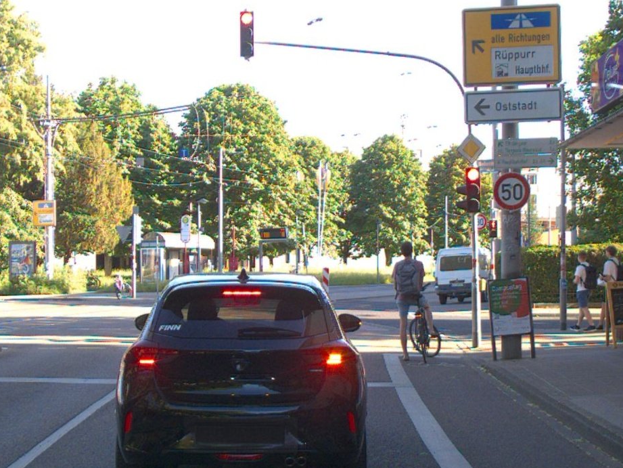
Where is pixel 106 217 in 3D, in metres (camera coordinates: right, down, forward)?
(-11.87, -0.92, 63.07)

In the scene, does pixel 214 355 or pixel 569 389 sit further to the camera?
pixel 569 389

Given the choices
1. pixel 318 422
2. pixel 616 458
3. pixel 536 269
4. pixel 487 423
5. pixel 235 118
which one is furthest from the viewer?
pixel 235 118

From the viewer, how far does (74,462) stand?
833 cm

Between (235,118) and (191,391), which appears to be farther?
(235,118)

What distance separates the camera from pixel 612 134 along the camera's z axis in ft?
56.3

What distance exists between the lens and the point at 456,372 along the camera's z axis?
52.0 ft

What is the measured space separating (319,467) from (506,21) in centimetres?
1182

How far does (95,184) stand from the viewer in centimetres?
6207

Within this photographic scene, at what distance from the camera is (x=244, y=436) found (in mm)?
6775

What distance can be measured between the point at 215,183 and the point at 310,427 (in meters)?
69.7

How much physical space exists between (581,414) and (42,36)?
177 ft

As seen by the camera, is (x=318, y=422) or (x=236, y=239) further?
(x=236, y=239)

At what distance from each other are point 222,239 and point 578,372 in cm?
6294

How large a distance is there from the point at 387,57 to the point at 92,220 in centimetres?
4382

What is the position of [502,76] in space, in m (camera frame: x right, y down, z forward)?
(3.05, -2.40, 17.70)

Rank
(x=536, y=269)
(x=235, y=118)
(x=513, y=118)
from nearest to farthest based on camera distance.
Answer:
1. (x=513, y=118)
2. (x=536, y=269)
3. (x=235, y=118)

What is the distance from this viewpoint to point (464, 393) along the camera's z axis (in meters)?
13.2

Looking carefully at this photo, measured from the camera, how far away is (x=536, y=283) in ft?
122

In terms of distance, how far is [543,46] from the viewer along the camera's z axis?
57.8ft

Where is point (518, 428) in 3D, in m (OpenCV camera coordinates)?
(1.96, 1.75, 10.34)

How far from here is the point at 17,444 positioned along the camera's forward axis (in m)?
9.12

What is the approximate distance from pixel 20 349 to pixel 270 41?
723 centimetres
